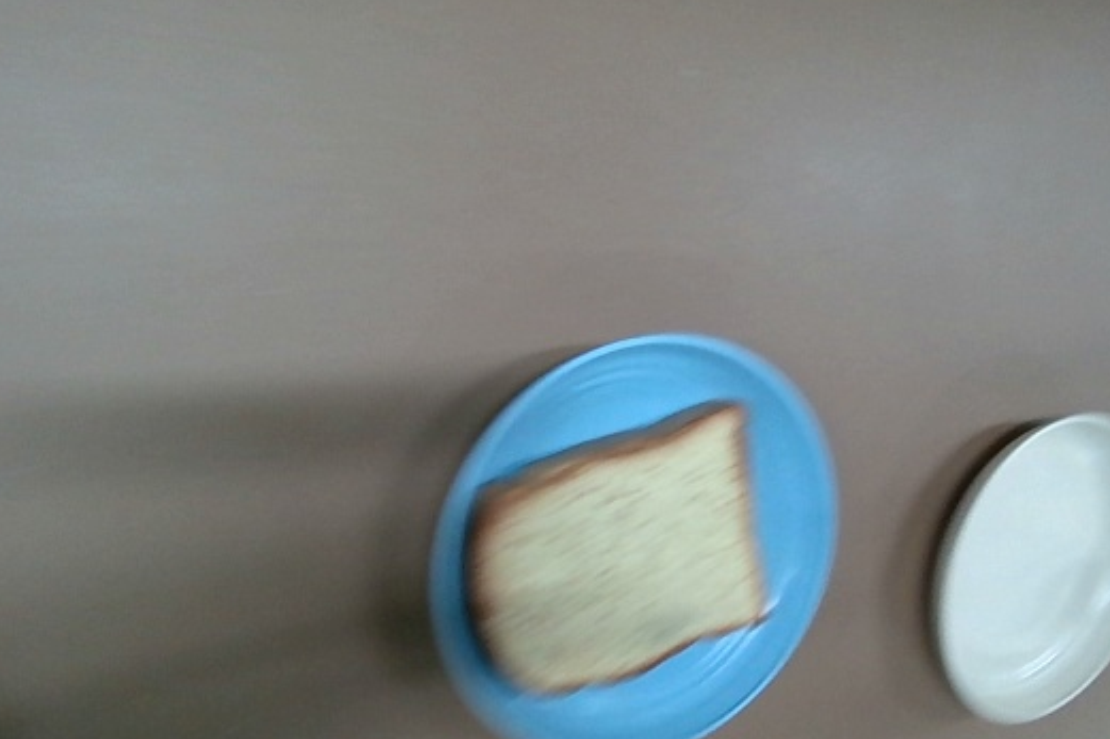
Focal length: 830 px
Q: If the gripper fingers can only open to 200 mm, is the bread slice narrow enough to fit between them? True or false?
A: true
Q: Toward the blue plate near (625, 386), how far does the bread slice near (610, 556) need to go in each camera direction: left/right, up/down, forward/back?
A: right by 6 mm, then up by 74 mm, then forward by 12 mm
